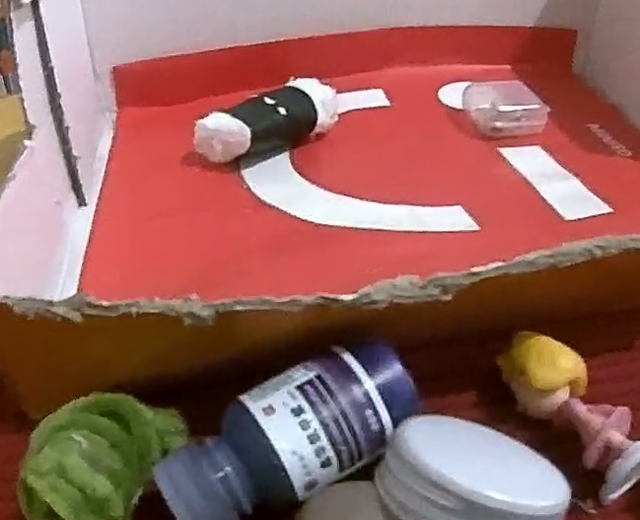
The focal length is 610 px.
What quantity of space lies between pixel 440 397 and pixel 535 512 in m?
0.06

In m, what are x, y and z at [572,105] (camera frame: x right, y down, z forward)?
(0.129, -0.089, 0.298)

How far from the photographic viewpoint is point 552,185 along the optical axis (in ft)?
0.75

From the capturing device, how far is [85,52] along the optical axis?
0.906 ft

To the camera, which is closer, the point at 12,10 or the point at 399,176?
the point at 12,10

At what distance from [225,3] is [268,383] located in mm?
231

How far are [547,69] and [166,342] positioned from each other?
291 mm

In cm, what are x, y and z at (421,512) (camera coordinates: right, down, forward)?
(1.8, 4.5, 10.1)

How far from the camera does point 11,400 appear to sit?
161 mm

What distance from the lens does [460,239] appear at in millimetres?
198

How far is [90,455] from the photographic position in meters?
0.12

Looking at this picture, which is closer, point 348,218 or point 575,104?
point 348,218

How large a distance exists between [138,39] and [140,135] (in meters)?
0.05

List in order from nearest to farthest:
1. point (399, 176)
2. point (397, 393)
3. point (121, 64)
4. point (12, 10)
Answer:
point (397, 393) → point (12, 10) → point (399, 176) → point (121, 64)

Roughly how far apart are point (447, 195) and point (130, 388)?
137mm

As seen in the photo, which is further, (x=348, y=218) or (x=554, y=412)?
(x=348, y=218)

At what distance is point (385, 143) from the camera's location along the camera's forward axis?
263mm

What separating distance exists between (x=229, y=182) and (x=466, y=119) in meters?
0.12

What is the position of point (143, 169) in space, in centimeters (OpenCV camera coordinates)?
(-7.7, -4.2, 25.7)

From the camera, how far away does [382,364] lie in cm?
12.7

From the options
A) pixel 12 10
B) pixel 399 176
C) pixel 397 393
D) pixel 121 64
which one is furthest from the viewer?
pixel 121 64

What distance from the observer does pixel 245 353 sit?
5.27 inches

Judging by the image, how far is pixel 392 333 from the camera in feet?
0.45
